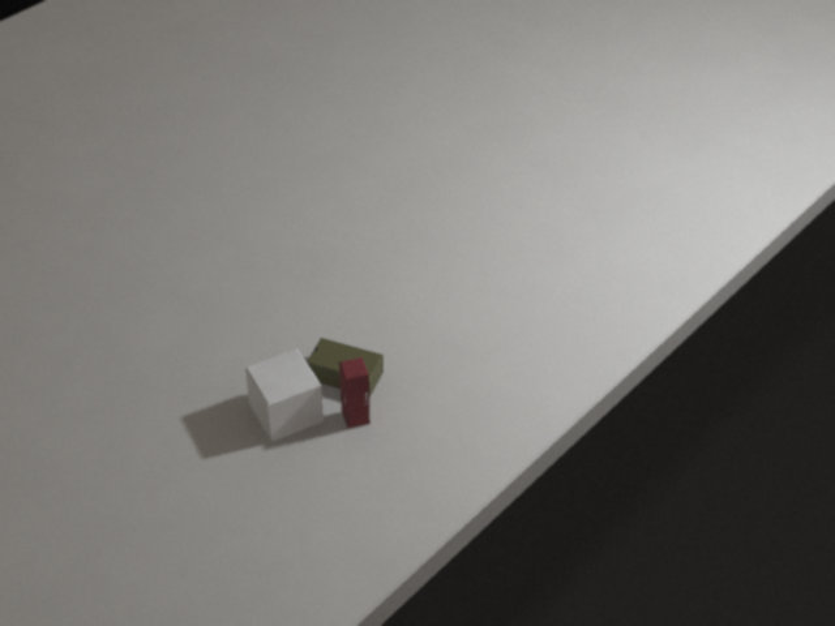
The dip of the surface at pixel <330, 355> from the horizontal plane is 0 degrees.
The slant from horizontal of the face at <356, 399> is 90 degrees.
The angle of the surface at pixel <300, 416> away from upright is 0 degrees.
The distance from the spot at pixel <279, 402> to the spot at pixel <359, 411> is 63 millimeters.
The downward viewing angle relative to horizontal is 44 degrees.
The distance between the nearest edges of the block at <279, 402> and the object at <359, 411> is 16 millimeters.
